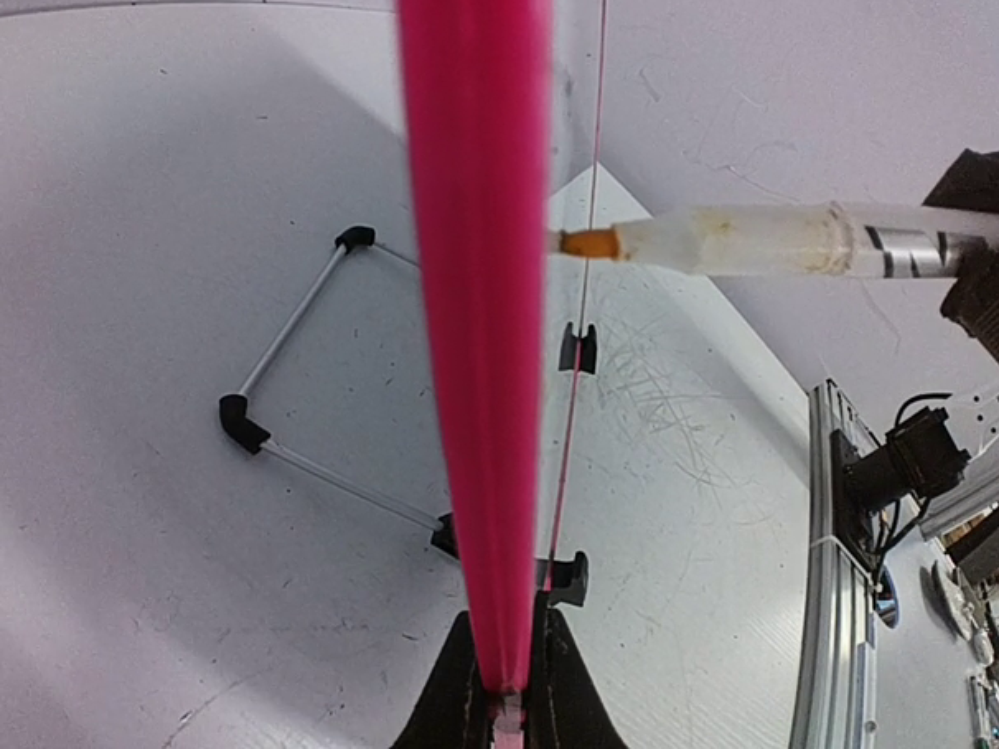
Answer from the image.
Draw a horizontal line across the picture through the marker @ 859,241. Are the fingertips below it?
Yes.
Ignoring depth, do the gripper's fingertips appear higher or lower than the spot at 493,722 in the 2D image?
In the 2D image, the gripper's fingertips appear higher than the spot at 493,722.
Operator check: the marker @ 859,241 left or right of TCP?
Right, as far as I can tell.
